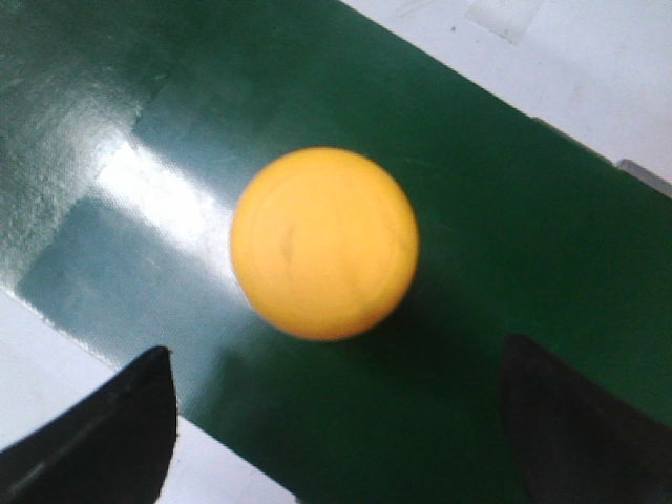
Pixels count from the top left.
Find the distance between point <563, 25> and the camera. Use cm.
approx. 26.5 centimeters
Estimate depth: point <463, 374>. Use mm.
approx. 171 millimeters
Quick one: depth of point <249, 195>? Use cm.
approx. 11.6 centimeters
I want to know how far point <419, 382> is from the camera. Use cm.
approx. 17.0 centimeters
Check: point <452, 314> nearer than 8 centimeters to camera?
no
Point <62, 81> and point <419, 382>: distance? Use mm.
approx. 160 millimeters
